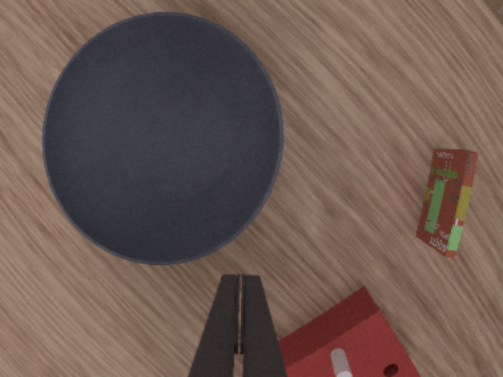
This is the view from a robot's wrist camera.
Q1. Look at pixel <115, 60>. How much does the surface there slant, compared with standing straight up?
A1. 33 degrees.

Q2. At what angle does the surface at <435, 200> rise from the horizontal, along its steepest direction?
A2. 90 degrees.

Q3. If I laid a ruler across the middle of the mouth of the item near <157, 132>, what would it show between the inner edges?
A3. 12.5 cm.

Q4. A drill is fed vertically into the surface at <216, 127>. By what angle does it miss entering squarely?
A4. 0 degrees.

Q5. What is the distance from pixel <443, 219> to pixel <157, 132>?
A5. 17.3 cm.

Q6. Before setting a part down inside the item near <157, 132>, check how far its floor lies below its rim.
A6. 4.3 cm.

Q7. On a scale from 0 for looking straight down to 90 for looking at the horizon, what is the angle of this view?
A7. 7 degrees.

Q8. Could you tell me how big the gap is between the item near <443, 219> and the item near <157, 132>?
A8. 9.6 cm.

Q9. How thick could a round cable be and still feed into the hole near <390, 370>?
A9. 1.0 cm.

